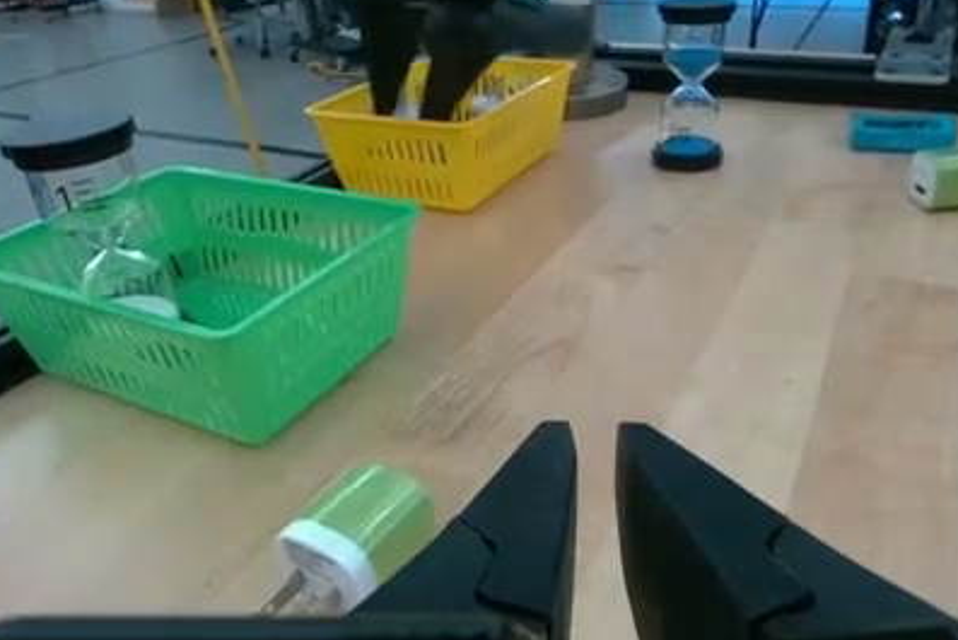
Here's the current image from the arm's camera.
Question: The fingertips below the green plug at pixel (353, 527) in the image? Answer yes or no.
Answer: No.

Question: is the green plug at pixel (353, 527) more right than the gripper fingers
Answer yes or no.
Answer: No.

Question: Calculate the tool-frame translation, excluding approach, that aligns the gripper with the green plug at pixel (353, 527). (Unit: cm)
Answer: left: 5.2, then down: 6.5

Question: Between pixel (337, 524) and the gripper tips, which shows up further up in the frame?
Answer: The gripper tips.

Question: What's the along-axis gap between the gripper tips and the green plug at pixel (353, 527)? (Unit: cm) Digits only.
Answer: 7.3

